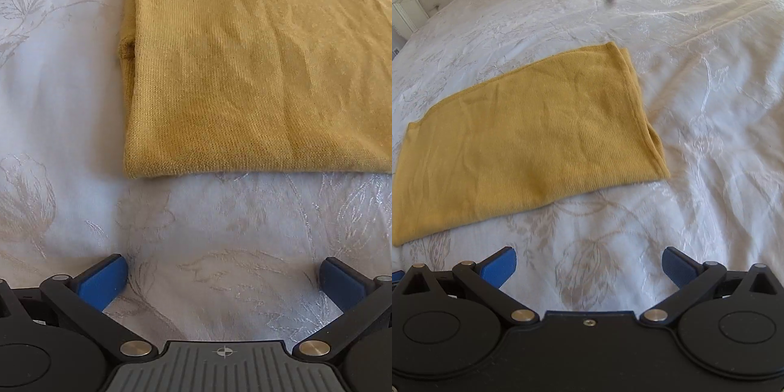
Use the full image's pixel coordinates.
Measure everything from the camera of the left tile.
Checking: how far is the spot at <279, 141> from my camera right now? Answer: 126 millimetres.
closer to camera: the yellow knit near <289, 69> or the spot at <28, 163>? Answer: The spot at <28, 163>.
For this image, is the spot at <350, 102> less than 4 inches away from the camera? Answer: No.
